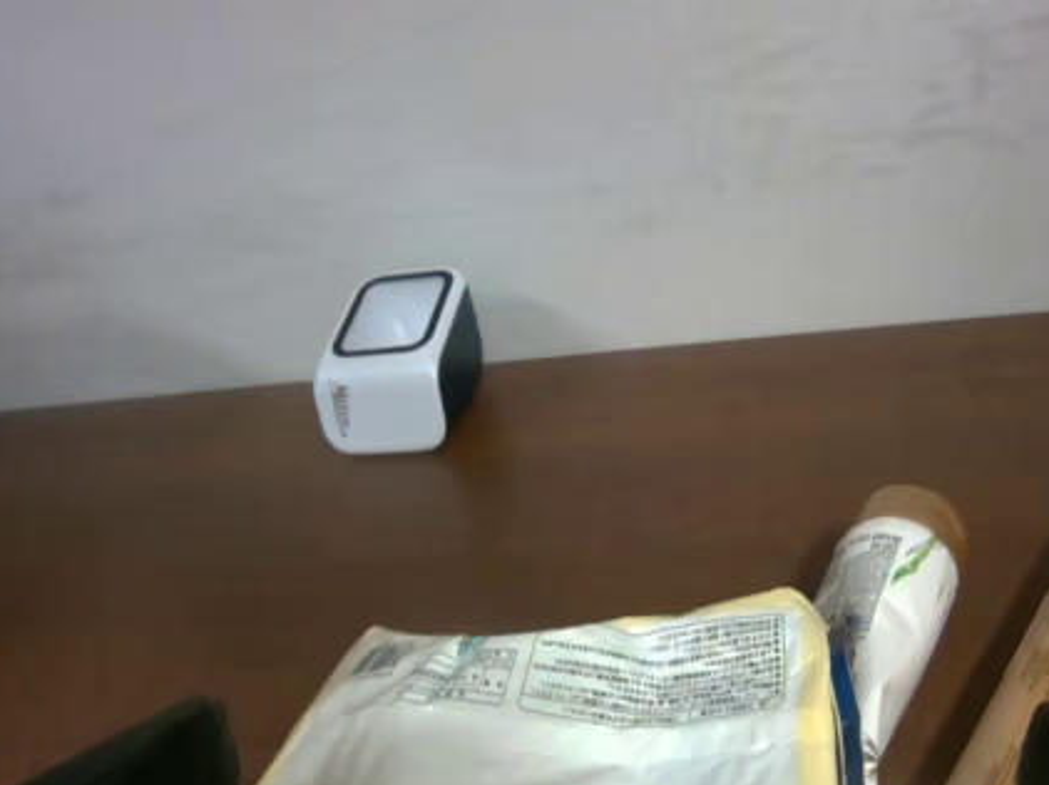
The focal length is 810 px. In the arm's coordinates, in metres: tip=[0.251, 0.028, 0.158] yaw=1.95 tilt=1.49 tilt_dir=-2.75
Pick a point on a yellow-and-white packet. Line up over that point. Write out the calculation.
Yellow-and-white packet: at (582, 744)
Spot straight below the gripper: below the picture
Gap right in the picture ≈ -0.032 m
Gap up in the picture ≈ 0.104 m
Picture right, in the arm's axes = (cos(yaw), sin(yaw)) = (cos(1.95), sin(1.95)) = (-0.370, 0.929)
Picture up, in the arm's axes = (-sin(yaw), cos(yaw)) = (-0.929, -0.370)
Move = gap right · picture right + gap up · picture up = -0.032 · (-0.370, 0.929) + 0.104 · (-0.929, -0.370) = (-0.085, -0.068) m
Target = tip + move = (0.251, 0.028) + (-0.085, -0.068) = (0.166, -0.040) m
Length of the move = √((-0.085)² + (-0.068)²) = 0.109 m
Lined up before the move (within 0.02 m)? 0.109 ≥ 0.02, so no
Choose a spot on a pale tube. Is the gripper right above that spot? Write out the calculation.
Pale tube: at (896, 585)
Spot straight below the gripper: below the picture
Gap right in the picture ≈ 0.078 m
Gap up in the picture ≈ 0.161 m
Picture right, in the arm's axes = (cos(yaw), sin(yaw)) = (cos(1.95), sin(1.95)) = (-0.370, 0.929)
Picture up, in the arm's axes = (-sin(yaw), cos(yaw)) = (-0.929, -0.370)
Move = gap right · picture right + gap up · picture up = 0.078 · (-0.370, 0.929) + 0.161 · (-0.929, -0.370) = (-0.178, 0.013) m
Target = tip + move = (0.251, 0.028) + (-0.178, 0.013) = (0.073, 0.041) m
Length of the move = √((-0.178)² + 0.013²) = 0.178 m
Lined up (within 0.02 m)? 0.178 ≥ 0.02, so no
